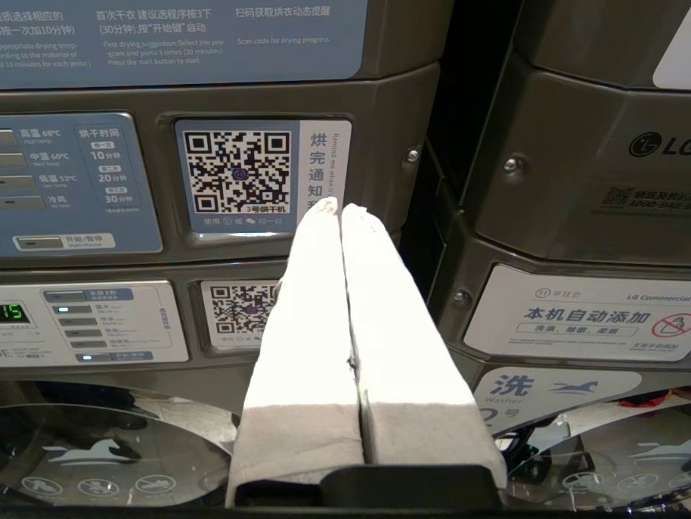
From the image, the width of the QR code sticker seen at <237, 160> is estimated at 62 mm.
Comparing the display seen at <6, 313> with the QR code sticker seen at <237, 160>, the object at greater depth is the display.
